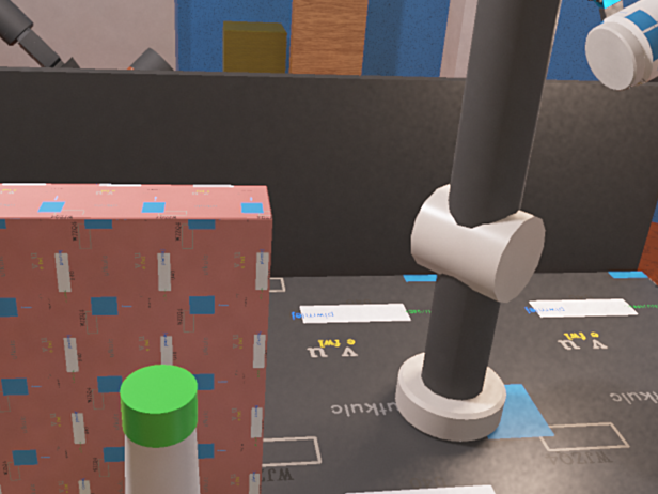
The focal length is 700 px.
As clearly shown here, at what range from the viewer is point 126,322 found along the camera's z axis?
46.2 cm

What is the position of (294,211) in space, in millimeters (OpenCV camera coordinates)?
(-47, -49, 957)

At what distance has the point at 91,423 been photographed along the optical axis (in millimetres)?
496

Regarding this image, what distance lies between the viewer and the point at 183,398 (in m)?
0.27

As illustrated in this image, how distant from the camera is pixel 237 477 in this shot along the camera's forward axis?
538mm

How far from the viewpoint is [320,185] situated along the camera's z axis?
946mm

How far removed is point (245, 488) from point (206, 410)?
0.08 metres

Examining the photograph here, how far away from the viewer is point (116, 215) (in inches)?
16.94

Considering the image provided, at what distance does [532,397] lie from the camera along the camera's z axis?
78.1cm

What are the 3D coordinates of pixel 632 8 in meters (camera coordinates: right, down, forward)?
(0.326, -0.257, 0.760)

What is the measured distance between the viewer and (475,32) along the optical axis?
22.50 inches

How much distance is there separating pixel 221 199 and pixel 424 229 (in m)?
0.25

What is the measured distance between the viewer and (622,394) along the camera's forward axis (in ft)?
2.62

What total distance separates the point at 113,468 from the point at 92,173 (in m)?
0.47

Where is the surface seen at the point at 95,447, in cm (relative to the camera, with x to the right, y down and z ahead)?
(-16.8, 14.4, 50.6)
